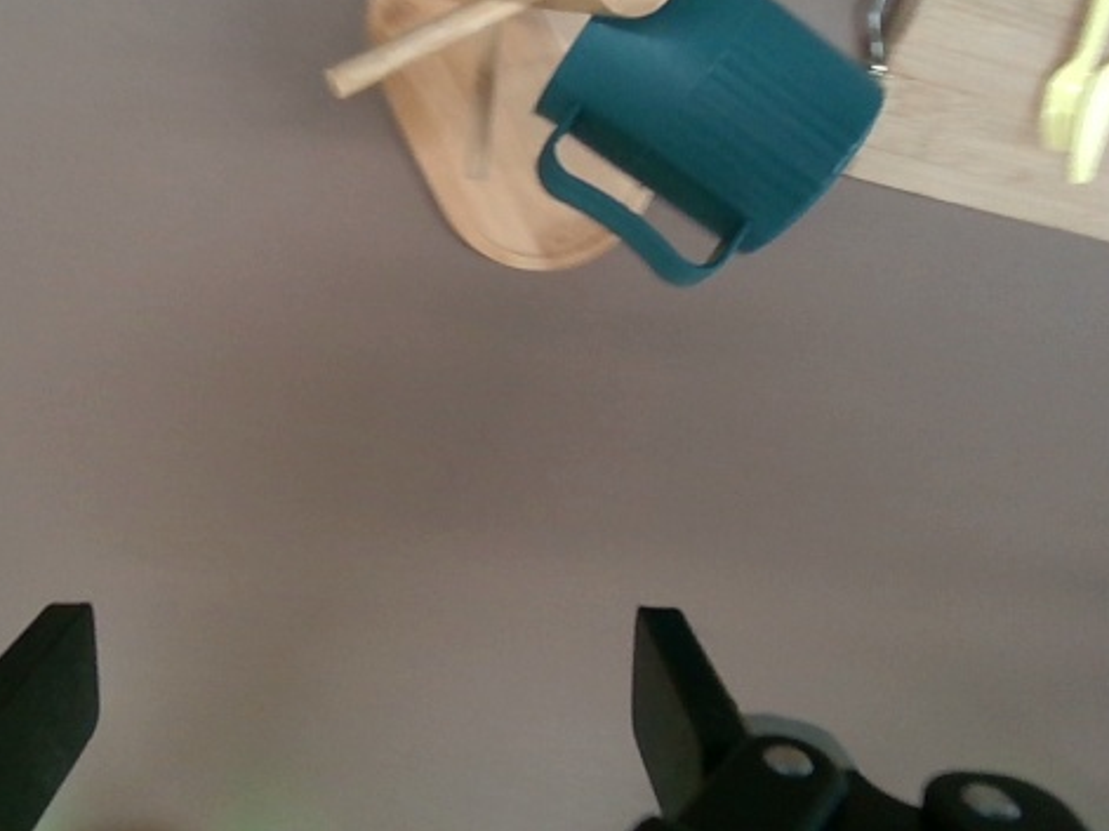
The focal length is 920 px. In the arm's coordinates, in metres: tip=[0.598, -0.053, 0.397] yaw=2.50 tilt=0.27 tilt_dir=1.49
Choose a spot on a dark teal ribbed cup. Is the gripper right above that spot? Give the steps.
Dark teal ribbed cup: pixel (731, 107)
Where the gripper would land: (303, 212)
Gap right in the image ≈ 0.134 m
Gap up in the image ≈ 0.080 m
Image right, in the arm's axes = (cos(yaw), sin(yaw)) = (cos(2.50), sin(2.50)) = (-0.801, 0.598)
Image up, in the arm's axes = (-sin(yaw), cos(yaw)) = (-0.598, -0.801)
Move = gap right × image right + gap up × image up = 0.134 × (-0.801, 0.598) + 0.080 × (-0.598, -0.801) = (-0.155, 0.016) m
Target = tip + move = (0.598, -0.053) + (-0.155, 0.016) = (0.443, -0.037) m
Length of the move = √((-0.155)² + 0.016²) = 0.156 m
Lined up (within 0.02 m)? 0.156 ≥ 0.02, so no
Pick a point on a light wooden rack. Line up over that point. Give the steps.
Light wooden rack: pixel (497, 213)
Where the gripper would land: (303, 212)
Gap right in the image ≈ 0.116 m
Gap up in the image ≈ -0.005 m
Image right, in the arm's axes = (cos(yaw), sin(yaw)) = (cos(2.50), sin(2.50)) = (-0.801, 0.598)
Image up, in the arm's axes = (-sin(yaw), cos(yaw)) = (-0.598, -0.801)
Move = gap right × image right + gap up × image up = 0.116 × (-0.801, 0.598) + (-0.005) × (-0.598, -0.801) = (-0.090, 0.073) m
Target = tip + move = (0.598, -0.053) + (-0.090, 0.073) = (0.508, 0.020) m
Length of the move = √((-0.090)² + 0.073²) = 0.116 m
Already lined up (within 0.02 m)? 0.116 ≥ 0.02, so no
